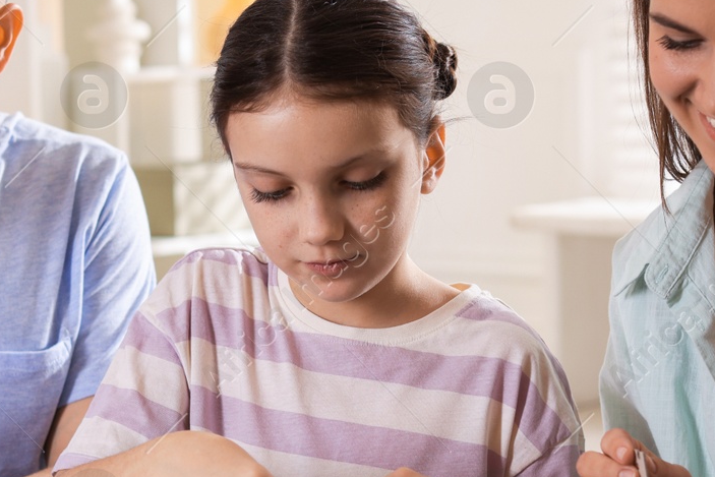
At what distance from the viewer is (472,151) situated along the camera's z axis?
19.3 ft

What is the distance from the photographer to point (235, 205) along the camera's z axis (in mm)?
5304

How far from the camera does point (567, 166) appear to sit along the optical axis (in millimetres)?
5798

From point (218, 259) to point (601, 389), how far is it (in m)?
0.59

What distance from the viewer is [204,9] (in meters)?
5.60

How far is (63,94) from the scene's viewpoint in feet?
16.7

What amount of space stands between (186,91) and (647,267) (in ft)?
11.6

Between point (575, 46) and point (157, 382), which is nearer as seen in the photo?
point (157, 382)

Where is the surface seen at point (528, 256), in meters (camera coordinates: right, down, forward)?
(0.67, 0.07, 5.73)

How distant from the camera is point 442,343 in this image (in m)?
2.04

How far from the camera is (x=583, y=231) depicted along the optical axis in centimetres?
518

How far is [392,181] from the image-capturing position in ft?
6.30

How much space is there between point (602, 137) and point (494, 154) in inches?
16.9

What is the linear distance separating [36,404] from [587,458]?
105 cm

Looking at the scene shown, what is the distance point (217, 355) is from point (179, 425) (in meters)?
0.12

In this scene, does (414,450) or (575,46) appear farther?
(575,46)

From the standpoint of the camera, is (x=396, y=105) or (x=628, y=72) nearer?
(x=396, y=105)

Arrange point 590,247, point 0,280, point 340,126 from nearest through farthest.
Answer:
point 340,126
point 0,280
point 590,247

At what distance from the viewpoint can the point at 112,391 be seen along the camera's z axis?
1.99 m

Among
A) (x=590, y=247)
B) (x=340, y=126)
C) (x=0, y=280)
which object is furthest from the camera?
(x=590, y=247)

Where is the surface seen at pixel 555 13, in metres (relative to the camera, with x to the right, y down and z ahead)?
(0.77, -0.87, 5.71)

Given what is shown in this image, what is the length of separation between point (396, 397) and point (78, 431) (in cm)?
44

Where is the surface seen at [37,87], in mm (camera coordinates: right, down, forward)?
(-1091, -512, 4931)
